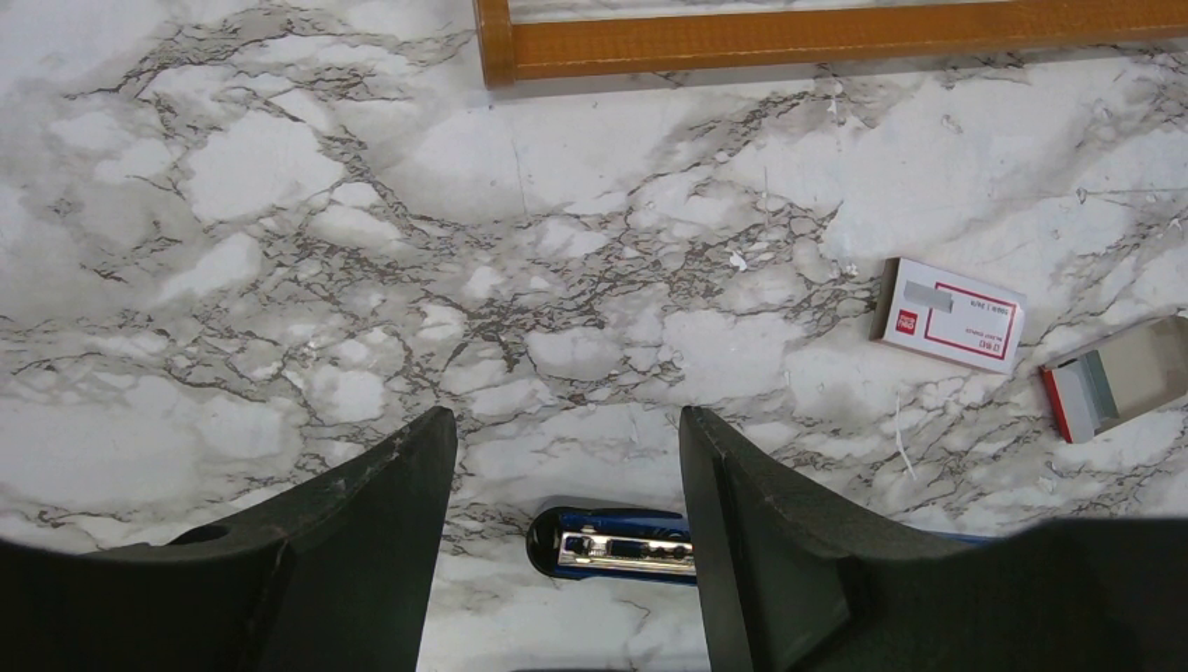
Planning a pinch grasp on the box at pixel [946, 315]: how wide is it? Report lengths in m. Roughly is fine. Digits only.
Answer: 0.04
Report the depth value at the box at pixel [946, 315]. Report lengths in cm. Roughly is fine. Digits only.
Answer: 28
